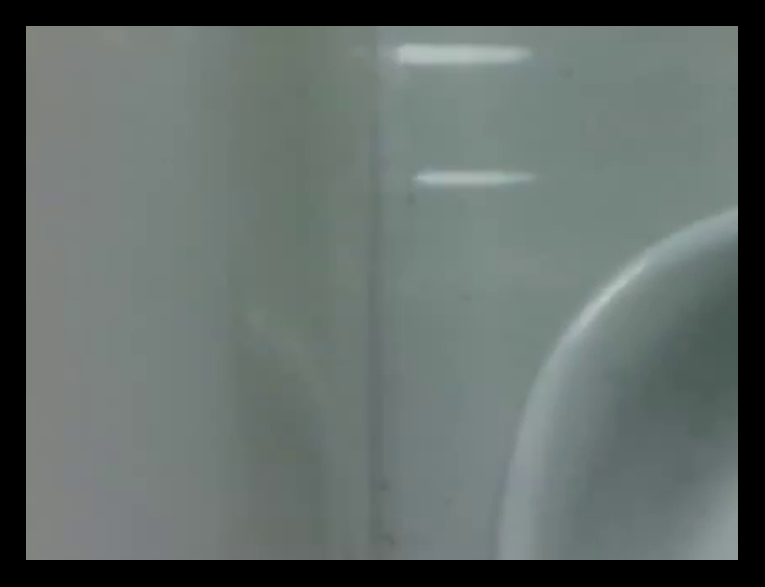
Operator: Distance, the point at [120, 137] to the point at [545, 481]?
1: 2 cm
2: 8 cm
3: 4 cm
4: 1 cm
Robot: 2
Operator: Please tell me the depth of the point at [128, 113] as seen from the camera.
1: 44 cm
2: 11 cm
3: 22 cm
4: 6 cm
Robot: 3
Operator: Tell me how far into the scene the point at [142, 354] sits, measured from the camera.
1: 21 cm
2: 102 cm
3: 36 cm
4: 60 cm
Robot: 1
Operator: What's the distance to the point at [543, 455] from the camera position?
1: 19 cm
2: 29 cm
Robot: 1
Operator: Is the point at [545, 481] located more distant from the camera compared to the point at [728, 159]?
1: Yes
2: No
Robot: 2
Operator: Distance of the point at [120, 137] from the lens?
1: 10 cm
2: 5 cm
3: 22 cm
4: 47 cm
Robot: 3
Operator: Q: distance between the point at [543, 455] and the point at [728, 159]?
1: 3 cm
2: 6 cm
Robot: 2
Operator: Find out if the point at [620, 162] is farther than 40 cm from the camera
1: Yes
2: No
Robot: 2
